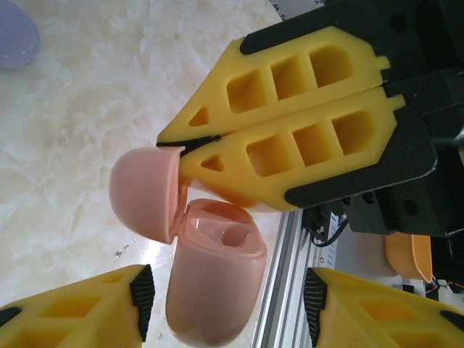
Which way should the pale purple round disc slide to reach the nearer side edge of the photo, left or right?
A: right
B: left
B
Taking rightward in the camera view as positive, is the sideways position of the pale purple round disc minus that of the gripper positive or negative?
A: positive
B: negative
B
